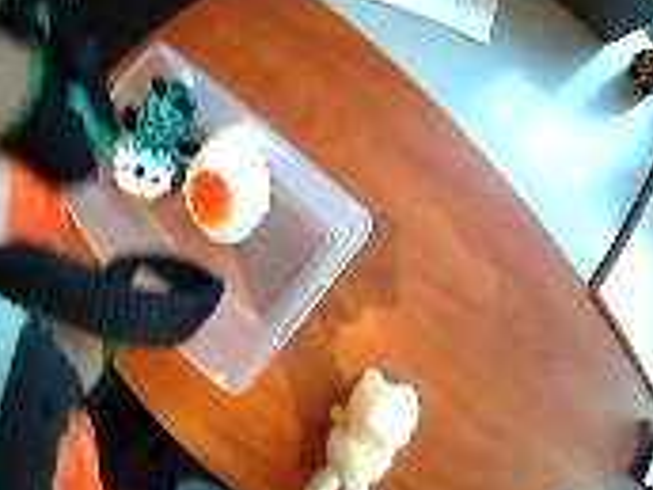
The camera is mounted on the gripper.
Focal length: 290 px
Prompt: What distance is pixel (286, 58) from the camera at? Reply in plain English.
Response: The range from the camera to pixel (286, 58) is 15.2 inches.

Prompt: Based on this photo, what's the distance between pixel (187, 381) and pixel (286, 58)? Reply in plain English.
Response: Taking depth into account, pixel (187, 381) and pixel (286, 58) are 18.7 inches apart.

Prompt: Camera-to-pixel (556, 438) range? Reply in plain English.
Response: From the look of it, pixel (556, 438) is 12.7 inches from the camera.

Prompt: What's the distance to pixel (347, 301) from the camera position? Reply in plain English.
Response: Pixel (347, 301) lies at roughly 14.1 inches from the camera.

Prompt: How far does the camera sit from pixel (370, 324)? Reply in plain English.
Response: The distance between the lens and pixel (370, 324) is 14.0 inches.

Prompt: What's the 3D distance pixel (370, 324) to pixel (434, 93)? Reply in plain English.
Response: The direct distance between pixel (370, 324) and pixel (434, 93) works out to 13.6 inches.

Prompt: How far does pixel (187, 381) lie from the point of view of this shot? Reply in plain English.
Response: Pixel (187, 381) has a depth from the camera of 14.3 inches.

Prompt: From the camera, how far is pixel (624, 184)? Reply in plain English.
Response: The estimated depth of pixel (624, 184) from the camera is 13.4 inches.

